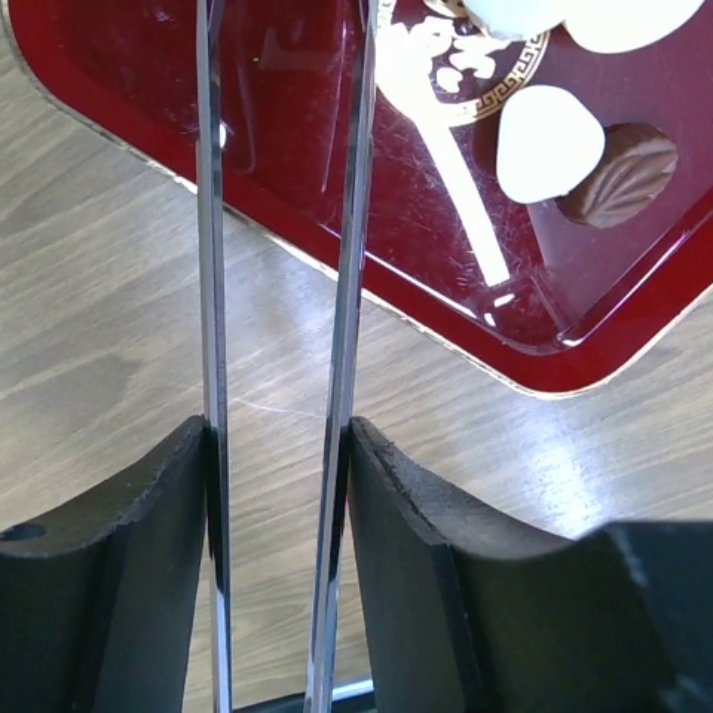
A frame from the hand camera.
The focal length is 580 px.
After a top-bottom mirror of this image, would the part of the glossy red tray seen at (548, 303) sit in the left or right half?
right

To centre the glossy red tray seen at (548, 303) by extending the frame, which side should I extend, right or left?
right

